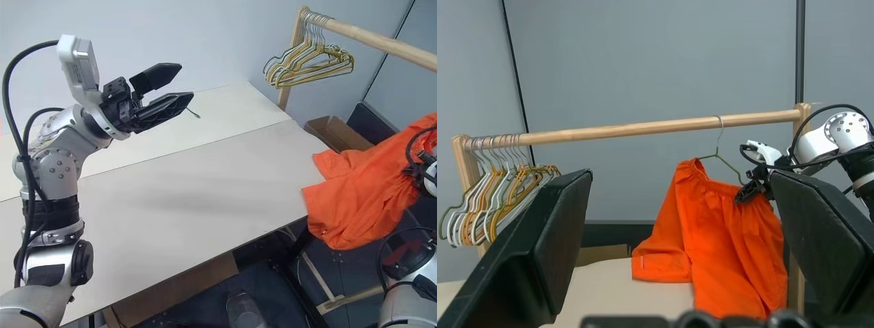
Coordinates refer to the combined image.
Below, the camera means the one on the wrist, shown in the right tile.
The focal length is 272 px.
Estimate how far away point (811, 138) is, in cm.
41.8
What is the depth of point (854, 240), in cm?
6.2
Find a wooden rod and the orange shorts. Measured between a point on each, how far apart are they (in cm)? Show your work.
Wooden rod: pixel (642, 127), depth: about 63.0 cm
Orange shorts: pixel (723, 239), depth: about 59.1 cm
Gap across the image: about 30.9 cm
Depth gap = 63.0 - 59.1 = 3.9 cm
Total distance = sqrt(gap across the image^2 + depth gap^2) = sqrt(30.9^2 + 3.9^2) = 31.1 cm
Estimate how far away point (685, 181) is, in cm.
67.8
